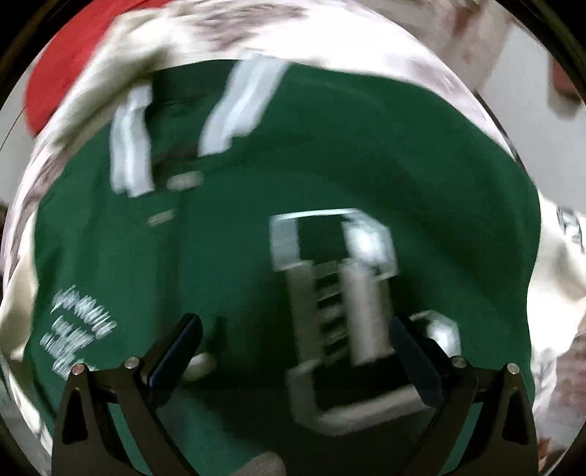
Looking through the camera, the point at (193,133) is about 16.4 centimetres away.
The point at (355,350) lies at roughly 11.4 centimetres from the camera.
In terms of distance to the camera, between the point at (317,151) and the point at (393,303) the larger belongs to the point at (317,151).
